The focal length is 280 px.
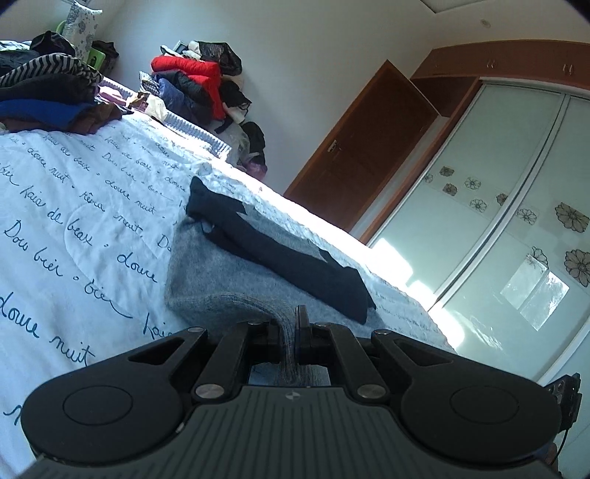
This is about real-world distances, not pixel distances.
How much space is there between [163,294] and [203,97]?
5.844 feet

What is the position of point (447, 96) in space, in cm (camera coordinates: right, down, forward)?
(154.8, -148.7, 210.2)

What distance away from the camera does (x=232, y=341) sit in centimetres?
8.6

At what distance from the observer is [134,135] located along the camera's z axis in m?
0.499

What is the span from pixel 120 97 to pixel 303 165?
2097 millimetres

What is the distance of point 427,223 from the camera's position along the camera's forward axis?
152.9cm

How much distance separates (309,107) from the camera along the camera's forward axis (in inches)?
95.88

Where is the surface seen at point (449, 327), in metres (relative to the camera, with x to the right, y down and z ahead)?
(0.746, 0.383, 1.103)

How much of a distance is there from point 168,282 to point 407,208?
1775mm

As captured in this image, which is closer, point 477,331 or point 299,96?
point 477,331

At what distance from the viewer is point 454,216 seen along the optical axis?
1360 millimetres

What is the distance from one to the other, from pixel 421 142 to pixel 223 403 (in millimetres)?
3278

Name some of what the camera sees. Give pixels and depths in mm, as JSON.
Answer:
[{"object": "brown door", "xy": [361, 158], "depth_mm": 2772}, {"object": "white bedspread", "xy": [74, 206], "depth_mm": 242}, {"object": "sweater", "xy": [236, 273], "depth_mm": 361}]

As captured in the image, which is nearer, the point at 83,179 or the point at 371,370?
the point at 371,370

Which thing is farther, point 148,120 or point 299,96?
point 299,96

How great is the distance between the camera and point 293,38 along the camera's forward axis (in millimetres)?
2050

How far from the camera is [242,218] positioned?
19.93 inches

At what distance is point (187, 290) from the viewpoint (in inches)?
10.54
